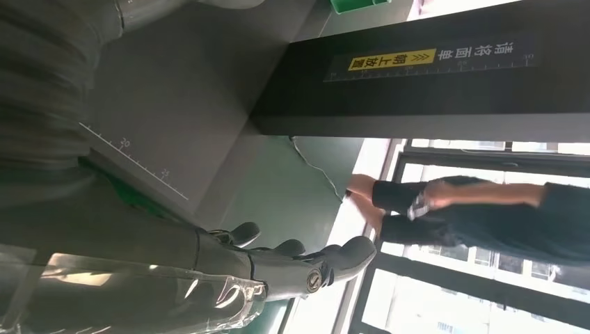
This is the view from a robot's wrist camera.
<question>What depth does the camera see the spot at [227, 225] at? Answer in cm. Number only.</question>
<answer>40.3</answer>
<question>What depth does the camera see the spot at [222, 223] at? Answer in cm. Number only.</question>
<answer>39.1</answer>
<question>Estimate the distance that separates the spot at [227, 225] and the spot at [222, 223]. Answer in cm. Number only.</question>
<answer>1.4</answer>
